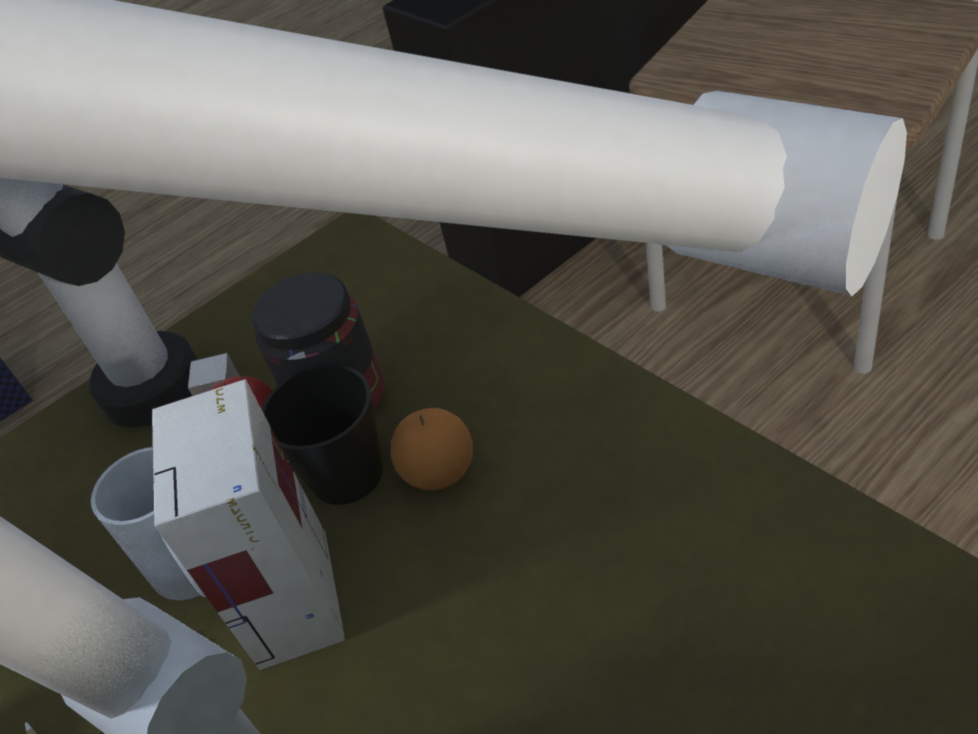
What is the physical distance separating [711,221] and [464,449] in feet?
1.42

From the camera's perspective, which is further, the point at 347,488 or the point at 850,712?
the point at 347,488

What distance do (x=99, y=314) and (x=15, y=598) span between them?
0.47m

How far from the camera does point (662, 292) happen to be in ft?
5.71

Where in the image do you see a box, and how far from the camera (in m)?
[244, 524], 0.542 m

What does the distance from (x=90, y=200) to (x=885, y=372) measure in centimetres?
129.3

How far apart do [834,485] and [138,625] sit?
0.47 m

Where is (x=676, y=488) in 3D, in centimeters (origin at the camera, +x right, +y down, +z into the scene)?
(13.5, 8.7, 68.4)

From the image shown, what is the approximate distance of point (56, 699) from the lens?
2.143 feet

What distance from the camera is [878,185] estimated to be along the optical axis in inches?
11.57

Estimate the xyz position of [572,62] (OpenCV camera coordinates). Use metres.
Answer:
(0.147, -0.536, 1.672)

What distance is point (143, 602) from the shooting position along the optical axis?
45.4cm

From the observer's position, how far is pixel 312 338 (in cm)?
71.2

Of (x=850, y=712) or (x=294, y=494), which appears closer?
(x=850, y=712)

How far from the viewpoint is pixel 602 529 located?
67.0 cm

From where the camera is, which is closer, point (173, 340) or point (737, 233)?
point (737, 233)

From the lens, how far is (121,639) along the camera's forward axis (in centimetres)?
38.8

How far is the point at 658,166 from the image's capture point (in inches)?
10.62
